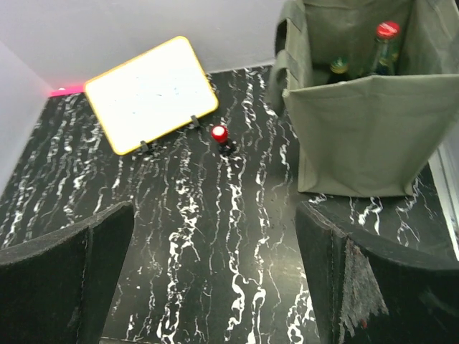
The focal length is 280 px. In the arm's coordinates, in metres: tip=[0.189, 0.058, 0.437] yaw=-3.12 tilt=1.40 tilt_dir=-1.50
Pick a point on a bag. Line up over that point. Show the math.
Bag: at (366, 129)
Going straight down, the gripper lands at: (285, 294)
Error right in the image ≈ 0.150 m
Error up in the image ≈ 0.190 m
Image right, in the arm's axes = (cos(yaw), sin(yaw)) = (cos(-3.12), sin(-3.12)) = (-1.000, -0.022)
Image up, in the arm's axes = (-sin(yaw), cos(yaw)) = (0.022, -1.000)
Move = error right × image right + error up × image up = 0.150 × (-1.000, -0.022) + 0.190 × (0.022, -1.000) = (-0.146, -0.193) m
Goal = tip + move = (0.189, 0.058) + (-0.146, -0.193) = (0.043, -0.135) m
Distance to move = √((-0.146)² + (-0.193)²) = 0.242 m
Already lined up (within 0.02 m)? 0.242 ≥ 0.02, so no
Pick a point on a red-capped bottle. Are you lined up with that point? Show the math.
Red-capped bottle: at (386, 41)
Going straight down, the gripper lands at: (285, 294)
Error right in the image ≈ 0.189 m
Error up in the image ≈ 0.283 m
Image right, in the arm's axes = (cos(yaw), sin(yaw)) = (cos(-3.12), sin(-3.12)) = (-1.000, -0.022)
Image up, in the arm's axes = (-sin(yaw), cos(yaw)) = (0.022, -1.000)
Move = error right × image right + error up × image up = 0.189 × (-1.000, -0.022) + 0.283 × (0.022, -1.000) = (-0.183, -0.287) m
Goal = tip + move = (0.189, 0.058) + (-0.183, -0.287) = (0.006, -0.229) m
Distance to move = √((-0.183)² + (-0.287)²) = 0.340 m
Lined up (within 0.02 m)? 0.340 ≥ 0.02, so no
